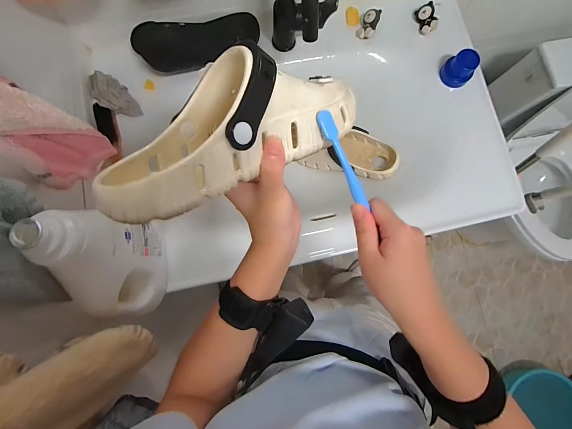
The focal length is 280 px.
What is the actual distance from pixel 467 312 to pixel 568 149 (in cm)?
79.6

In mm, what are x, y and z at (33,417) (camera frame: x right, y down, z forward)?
(-208, 167, 228)

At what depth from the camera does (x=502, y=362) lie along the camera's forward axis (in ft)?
4.239

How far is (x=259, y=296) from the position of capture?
27.7 centimetres

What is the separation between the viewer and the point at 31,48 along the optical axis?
0.419 m

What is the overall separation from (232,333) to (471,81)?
673 mm

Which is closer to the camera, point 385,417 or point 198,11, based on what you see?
point 385,417

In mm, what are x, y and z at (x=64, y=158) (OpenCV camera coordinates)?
(-312, -79, 389)

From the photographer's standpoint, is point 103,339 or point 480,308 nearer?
point 103,339

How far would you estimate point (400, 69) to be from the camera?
61.8 cm

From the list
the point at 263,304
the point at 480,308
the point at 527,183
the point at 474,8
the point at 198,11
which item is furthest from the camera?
the point at 480,308

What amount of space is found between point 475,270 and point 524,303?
28.1 cm

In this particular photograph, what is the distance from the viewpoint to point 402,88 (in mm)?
628

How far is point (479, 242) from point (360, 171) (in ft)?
3.579

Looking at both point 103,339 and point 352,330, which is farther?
point 352,330

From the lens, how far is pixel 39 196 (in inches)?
14.70

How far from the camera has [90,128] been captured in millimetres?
373

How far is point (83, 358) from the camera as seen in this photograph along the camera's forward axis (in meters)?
0.281

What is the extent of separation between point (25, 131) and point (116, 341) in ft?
0.847

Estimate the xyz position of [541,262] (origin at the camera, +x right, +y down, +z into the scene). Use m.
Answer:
(1.268, 0.239, 1.370)

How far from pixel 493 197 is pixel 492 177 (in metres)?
0.041

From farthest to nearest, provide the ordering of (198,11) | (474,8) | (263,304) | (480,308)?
(480,308)
(474,8)
(198,11)
(263,304)

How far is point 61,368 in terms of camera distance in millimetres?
257
